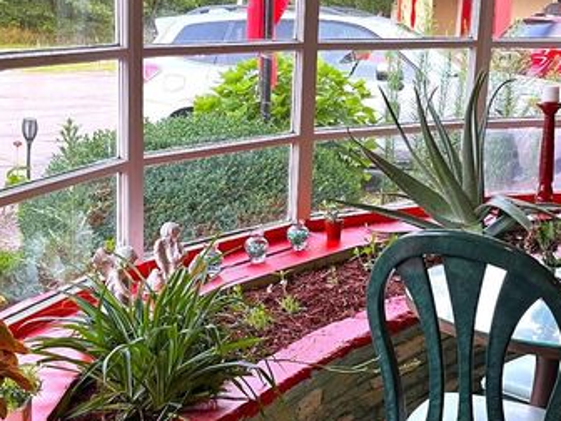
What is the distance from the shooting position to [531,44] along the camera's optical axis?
13.1 ft

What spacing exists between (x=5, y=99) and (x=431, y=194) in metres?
1.46

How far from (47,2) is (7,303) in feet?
2.43

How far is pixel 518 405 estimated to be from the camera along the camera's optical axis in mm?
2267

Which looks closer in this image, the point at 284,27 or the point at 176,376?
the point at 176,376

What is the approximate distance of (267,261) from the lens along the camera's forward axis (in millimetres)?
3218

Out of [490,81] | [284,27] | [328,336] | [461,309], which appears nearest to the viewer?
[461,309]

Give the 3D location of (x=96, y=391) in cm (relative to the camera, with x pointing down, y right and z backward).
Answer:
(42, -43, -226)

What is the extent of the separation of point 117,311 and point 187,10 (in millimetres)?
1062

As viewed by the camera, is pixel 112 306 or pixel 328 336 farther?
pixel 328 336

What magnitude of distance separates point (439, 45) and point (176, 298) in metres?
1.88

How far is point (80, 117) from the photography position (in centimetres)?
259

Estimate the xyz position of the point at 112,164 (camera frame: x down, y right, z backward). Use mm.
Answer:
(-125, -460, -2716)

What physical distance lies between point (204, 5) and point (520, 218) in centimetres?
111

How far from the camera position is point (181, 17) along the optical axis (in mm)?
2878

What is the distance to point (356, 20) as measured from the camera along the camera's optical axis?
3.48m

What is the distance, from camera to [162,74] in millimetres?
2871

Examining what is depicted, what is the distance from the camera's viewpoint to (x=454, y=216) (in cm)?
327

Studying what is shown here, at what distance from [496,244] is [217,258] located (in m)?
1.13

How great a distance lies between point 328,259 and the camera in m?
3.35

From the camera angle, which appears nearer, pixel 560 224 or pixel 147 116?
pixel 147 116

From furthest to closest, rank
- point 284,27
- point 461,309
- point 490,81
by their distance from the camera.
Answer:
point 490,81, point 284,27, point 461,309

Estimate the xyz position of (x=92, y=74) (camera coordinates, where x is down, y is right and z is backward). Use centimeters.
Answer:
(-36, -49, -262)
